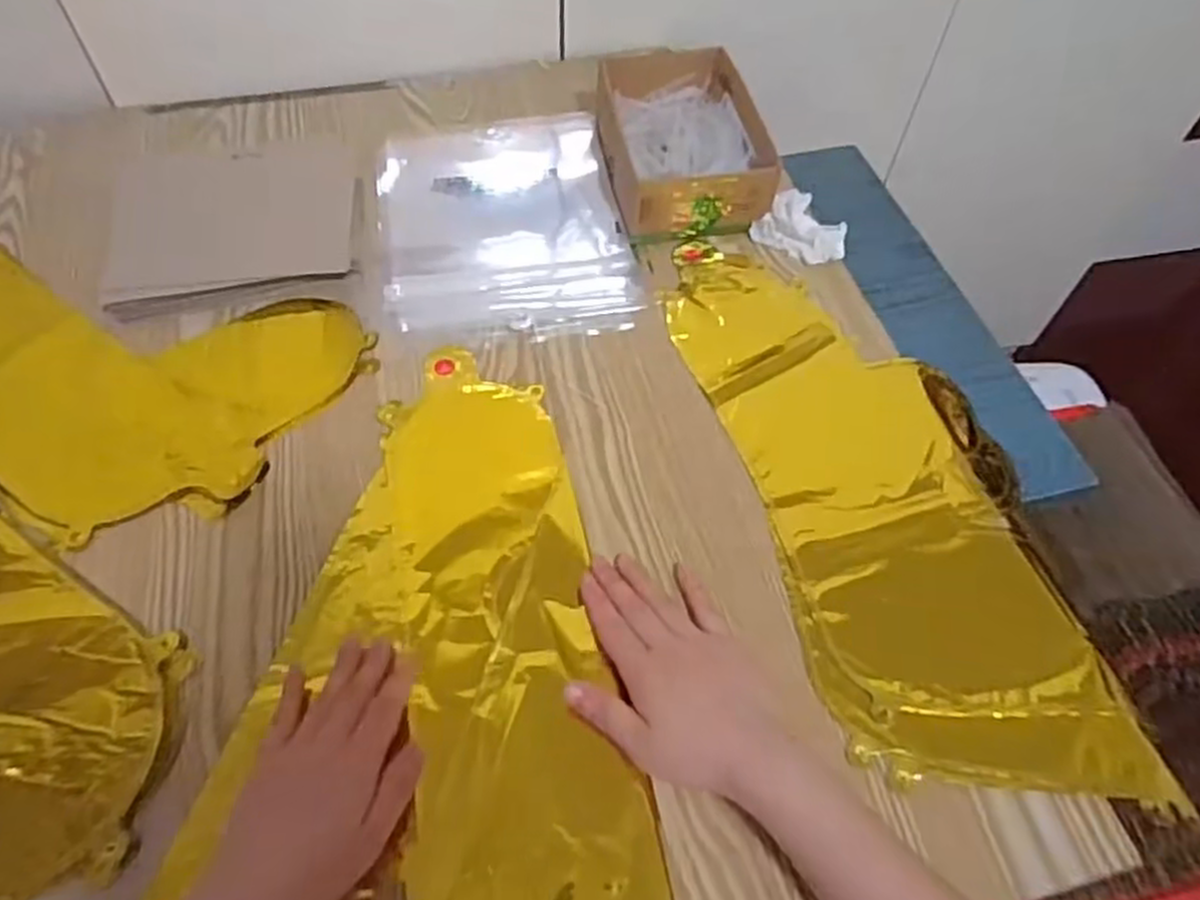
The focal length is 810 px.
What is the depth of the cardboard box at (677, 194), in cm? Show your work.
Edge pixels: (666, 50), (666, 241)
Actual size ≈ 17.0 cm
Apparent size = 241 - 50 = 191 px
Distance from the camera = focal length × actual size / apparent size = 810 × 17.0 / 191 = 72.1 cm
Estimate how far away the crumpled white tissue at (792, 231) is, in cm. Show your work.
Edge pixels: (764, 213), (844, 257)
Actual size ≈ 7.8 cm
Apparent size = √((844 - 764)² + (257 - 213)²) = 91 px
Distance from the camera = focal length × actual size / apparent size = 810 × 7.8 / 91 = 69.4 cm
